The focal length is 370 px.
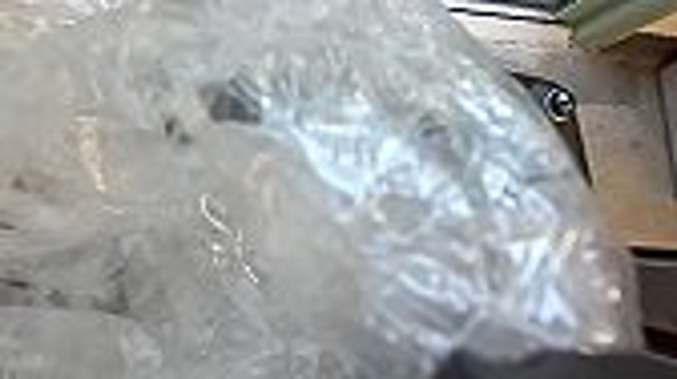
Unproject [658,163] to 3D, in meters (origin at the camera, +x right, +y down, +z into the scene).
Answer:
(0.941, -0.078, 1.071)

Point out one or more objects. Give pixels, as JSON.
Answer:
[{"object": "trash bag", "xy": [304, 191]}]

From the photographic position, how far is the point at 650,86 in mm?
1109

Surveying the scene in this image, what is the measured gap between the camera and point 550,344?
93 mm

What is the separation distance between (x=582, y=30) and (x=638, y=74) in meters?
0.256

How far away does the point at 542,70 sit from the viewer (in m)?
1.034

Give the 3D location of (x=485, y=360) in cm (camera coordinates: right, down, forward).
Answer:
(3.3, 3.9, 8.3)

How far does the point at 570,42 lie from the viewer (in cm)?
105.9

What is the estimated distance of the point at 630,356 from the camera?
0.240 feet

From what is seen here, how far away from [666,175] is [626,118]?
0.204 m

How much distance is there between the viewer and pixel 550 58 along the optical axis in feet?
3.432

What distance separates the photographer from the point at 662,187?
3.485 ft

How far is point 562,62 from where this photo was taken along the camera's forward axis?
3.453 feet
